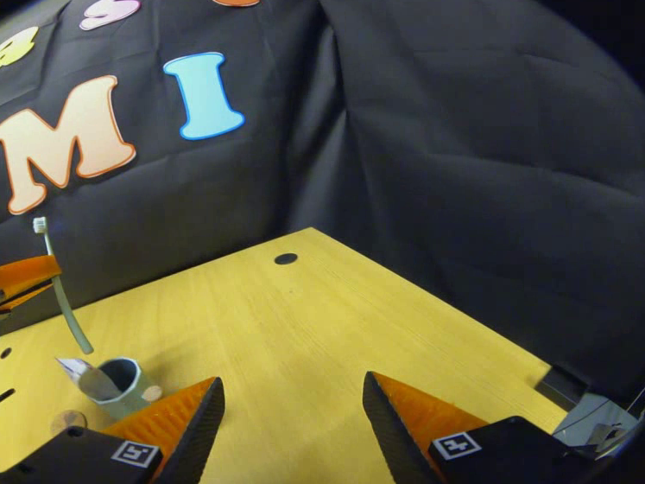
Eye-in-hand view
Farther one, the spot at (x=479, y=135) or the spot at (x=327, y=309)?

spot at (x=479, y=135)

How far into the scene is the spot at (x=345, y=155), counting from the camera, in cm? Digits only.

82.4

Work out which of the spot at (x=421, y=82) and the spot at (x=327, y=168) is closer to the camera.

spot at (x=421, y=82)

